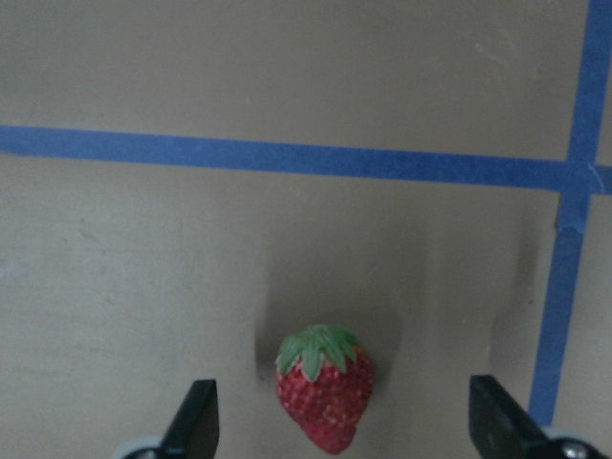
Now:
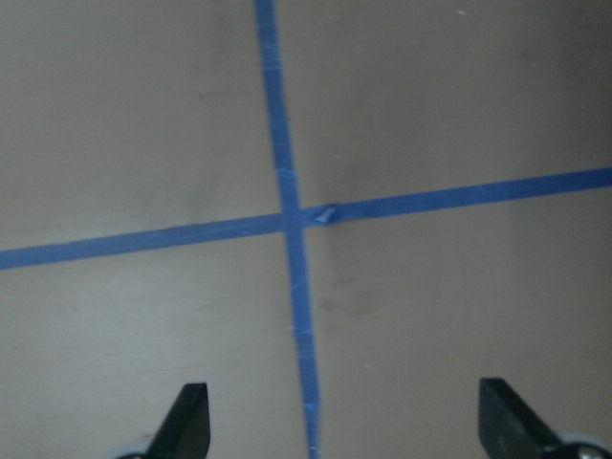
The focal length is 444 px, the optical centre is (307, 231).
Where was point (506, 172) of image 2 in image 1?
[212, 124]
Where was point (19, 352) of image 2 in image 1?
out of view
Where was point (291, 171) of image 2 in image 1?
out of view
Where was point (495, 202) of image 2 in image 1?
[192, 166]
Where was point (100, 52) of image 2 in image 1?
out of view
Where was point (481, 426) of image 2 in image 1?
on the gripper
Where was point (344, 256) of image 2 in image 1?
out of view
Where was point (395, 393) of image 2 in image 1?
[26, 411]
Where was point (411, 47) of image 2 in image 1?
out of view
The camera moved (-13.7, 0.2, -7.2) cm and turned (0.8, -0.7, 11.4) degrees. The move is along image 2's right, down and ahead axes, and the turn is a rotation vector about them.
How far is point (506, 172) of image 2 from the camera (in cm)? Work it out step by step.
In image 1: (212, 124)
Lens distortion: small
Corrected for the turn = (212, 124) rotated by (-0.8, 0.7, -11.4) degrees = (199, 151)
Disparity in x = 199 − 506 = -307 px
Pixels from centre = 199 − 307 = -108 px
Depth = (focal length × move right − pixels from centre × move ahead) / disparity = (444 × (-13.7) − (-108) × (-7.2)) / (-307) = (-6082.8 − 777.6) / (-307) = -6860.4 / (-307) = 22.3 cm
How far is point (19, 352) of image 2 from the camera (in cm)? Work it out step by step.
In image 1: out of view, so can't triangulate
Estimated depth ≈ 23.8 cm
